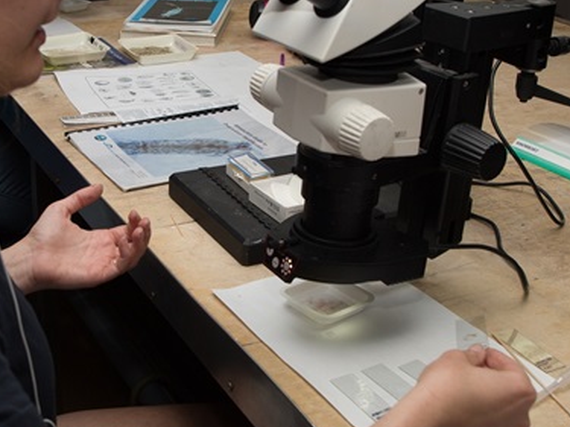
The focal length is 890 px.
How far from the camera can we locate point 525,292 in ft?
3.26

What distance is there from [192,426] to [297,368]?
35cm

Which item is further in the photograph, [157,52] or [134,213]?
[157,52]

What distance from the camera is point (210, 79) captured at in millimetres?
1571

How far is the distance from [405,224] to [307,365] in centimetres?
20

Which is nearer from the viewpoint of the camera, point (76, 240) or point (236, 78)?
point (76, 240)

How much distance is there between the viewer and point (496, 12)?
2.82 feet

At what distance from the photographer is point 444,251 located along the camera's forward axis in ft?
3.21

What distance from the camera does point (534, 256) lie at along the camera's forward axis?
1.07 metres

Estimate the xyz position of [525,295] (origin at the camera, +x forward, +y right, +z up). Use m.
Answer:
(0.99, 0.26, -0.09)

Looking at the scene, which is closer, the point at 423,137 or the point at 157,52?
the point at 423,137

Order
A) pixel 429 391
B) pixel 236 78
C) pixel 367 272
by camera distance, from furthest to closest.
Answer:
pixel 236 78
pixel 367 272
pixel 429 391

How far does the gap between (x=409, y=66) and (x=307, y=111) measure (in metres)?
0.10

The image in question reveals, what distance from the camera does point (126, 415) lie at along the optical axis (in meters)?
1.14

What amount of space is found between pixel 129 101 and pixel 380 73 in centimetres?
75

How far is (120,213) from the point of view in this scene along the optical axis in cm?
110

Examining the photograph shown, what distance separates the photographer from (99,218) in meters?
1.13

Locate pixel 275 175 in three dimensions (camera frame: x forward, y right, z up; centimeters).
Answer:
(113, -1, 5)

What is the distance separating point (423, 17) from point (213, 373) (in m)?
0.41

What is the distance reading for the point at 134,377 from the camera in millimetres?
1529

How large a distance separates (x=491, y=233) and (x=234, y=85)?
0.60m

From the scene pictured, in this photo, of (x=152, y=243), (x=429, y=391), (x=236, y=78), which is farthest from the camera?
(x=236, y=78)

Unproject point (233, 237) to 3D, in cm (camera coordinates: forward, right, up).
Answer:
(101, -6, -3)
